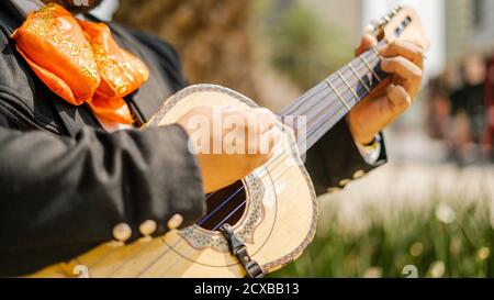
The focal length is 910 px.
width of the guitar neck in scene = 58 millimetres
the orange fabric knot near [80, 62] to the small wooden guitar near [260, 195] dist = 275 millimetres
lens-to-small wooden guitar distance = 1138 millimetres
